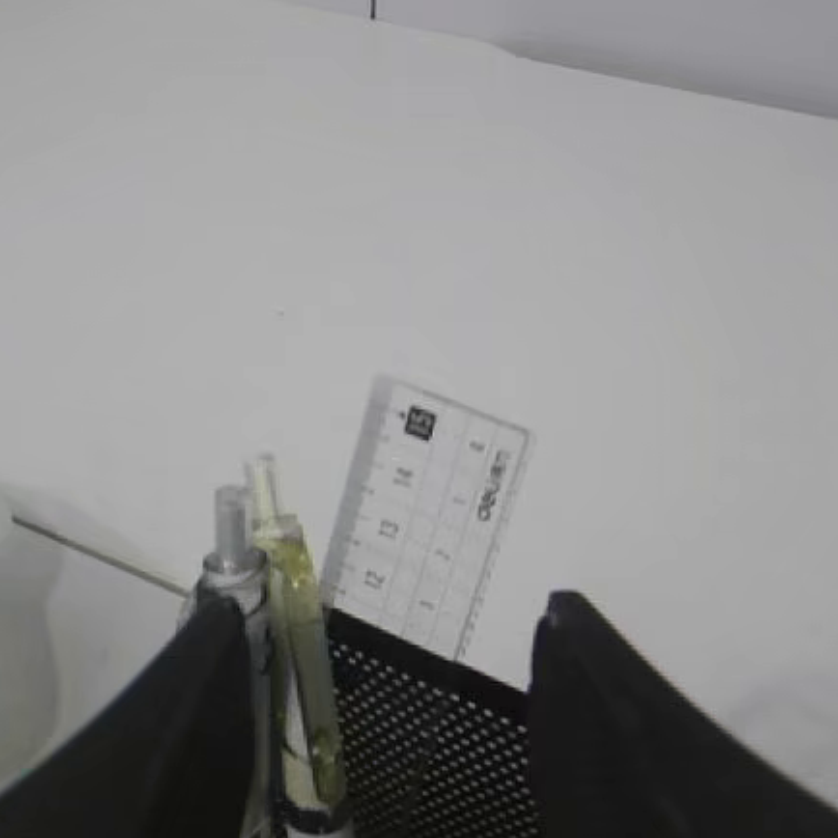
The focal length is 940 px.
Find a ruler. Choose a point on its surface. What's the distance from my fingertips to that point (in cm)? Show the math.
Where the fingertips would meet: at (386, 621), depth ≈ 12.1 cm
Ruler: at (437, 468), depth ≈ 15.8 cm
Forward = object depth - fingertip depth = 15.8 - 12.1 = 3.7 cm
Right of the fingertips ≈ 0.8 cm
Down from the fingertips ≈ -1.8 cm
Total distance = √(forward² + right² + down²) = √(3.7² + 0.8² + (-1.8)²) = 4.2 cm
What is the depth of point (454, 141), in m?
0.616
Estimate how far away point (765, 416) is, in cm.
40.0
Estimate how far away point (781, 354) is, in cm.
43.7
